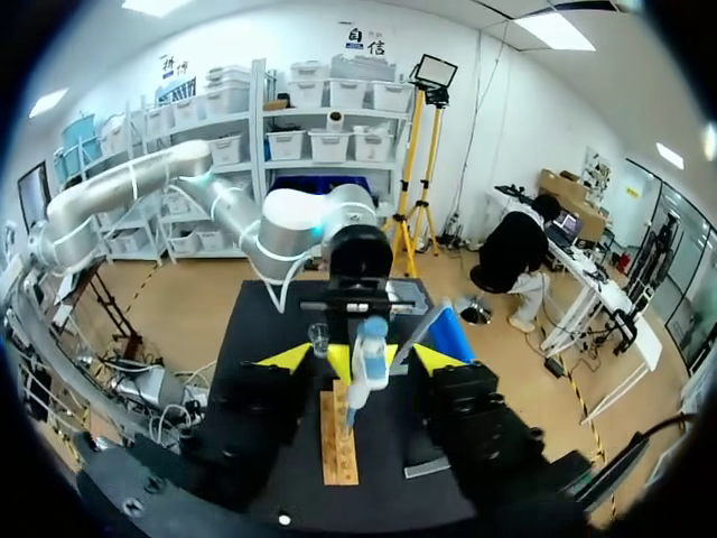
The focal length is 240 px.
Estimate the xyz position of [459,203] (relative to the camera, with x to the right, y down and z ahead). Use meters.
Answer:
(1.141, -0.690, 2.576)

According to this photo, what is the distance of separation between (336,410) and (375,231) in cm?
37.8

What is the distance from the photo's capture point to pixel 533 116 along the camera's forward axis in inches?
75.84

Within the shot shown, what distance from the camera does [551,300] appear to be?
1685 mm

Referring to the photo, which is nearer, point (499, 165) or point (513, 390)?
point (513, 390)

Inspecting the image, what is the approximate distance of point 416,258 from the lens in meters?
2.467

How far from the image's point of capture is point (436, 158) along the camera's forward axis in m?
2.237

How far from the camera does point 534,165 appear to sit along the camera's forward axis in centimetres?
232.7

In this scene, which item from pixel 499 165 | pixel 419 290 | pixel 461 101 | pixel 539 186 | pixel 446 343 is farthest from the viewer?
pixel 539 186

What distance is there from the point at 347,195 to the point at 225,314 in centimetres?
167.1

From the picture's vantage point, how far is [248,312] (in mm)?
704

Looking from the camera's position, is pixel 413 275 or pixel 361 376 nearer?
pixel 361 376

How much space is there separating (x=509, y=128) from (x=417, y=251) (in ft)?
6.205

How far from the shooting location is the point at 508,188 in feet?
6.767

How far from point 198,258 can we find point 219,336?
3.823ft

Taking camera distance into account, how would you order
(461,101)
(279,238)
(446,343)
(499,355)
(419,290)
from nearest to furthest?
(279,238)
(446,343)
(419,290)
(499,355)
(461,101)

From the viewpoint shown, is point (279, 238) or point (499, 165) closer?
point (279, 238)

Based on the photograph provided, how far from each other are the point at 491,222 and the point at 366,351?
3148mm

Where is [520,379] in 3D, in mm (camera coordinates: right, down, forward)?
(1136, 851, 1274)

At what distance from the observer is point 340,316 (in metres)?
0.257

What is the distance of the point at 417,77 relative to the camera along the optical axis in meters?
1.167

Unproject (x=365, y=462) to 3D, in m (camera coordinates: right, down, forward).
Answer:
(0.005, 0.435, 0.375)

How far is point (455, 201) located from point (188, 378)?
9.911 feet
